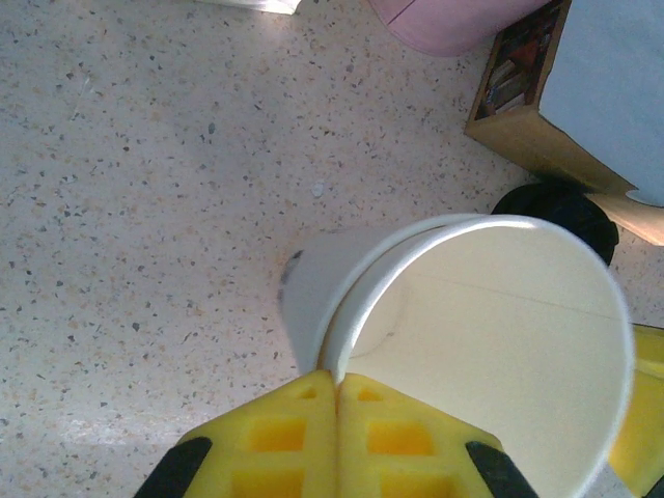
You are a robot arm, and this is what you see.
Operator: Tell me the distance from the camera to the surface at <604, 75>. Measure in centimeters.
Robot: 25.6 cm
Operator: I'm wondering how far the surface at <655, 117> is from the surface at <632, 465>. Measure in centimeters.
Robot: 25.9 cm
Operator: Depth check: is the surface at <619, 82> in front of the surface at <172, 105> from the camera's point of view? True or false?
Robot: false
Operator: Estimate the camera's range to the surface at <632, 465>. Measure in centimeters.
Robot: 11.5 cm
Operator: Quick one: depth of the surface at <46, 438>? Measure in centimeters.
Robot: 18.6 cm
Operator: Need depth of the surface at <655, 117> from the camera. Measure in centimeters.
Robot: 27.5 cm
